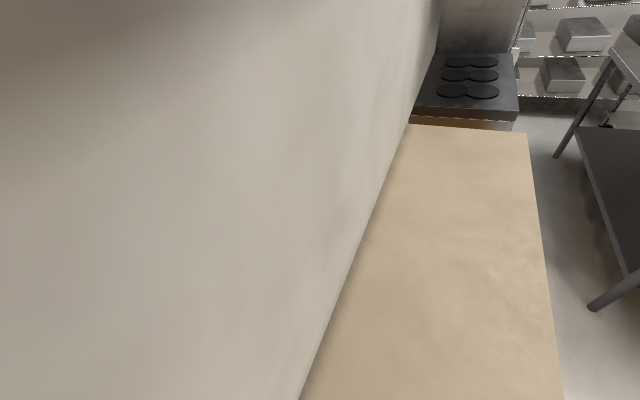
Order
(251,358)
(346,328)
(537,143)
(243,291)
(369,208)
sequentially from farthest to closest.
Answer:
(537,143) > (369,208) > (346,328) > (251,358) > (243,291)

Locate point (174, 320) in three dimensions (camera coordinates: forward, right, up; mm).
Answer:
(227, -129, -107)

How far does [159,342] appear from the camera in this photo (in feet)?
0.714

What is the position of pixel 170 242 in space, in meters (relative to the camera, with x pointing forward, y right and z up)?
(0.208, -0.121, -0.034)

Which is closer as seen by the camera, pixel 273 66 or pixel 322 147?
pixel 273 66

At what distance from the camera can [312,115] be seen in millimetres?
385

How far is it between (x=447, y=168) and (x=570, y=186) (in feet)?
5.937

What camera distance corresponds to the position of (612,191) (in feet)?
5.275

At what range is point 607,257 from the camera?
1645 mm

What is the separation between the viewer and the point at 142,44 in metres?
0.162

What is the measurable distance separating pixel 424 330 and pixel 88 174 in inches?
29.07

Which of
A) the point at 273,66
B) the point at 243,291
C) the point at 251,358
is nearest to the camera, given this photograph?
the point at 273,66

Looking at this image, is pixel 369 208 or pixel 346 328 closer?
pixel 346 328

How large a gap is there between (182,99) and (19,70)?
0.084 meters

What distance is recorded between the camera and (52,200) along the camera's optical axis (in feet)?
0.452

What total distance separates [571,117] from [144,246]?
3841 mm

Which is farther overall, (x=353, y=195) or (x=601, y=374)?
(x=601, y=374)

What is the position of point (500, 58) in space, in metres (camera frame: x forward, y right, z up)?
(1.706, 1.201, 0.941)

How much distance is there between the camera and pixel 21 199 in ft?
0.418

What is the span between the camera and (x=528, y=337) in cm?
61.6

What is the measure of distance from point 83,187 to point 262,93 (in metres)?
0.181

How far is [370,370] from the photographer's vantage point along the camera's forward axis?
0.617m

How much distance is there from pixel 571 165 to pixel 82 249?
3.138m
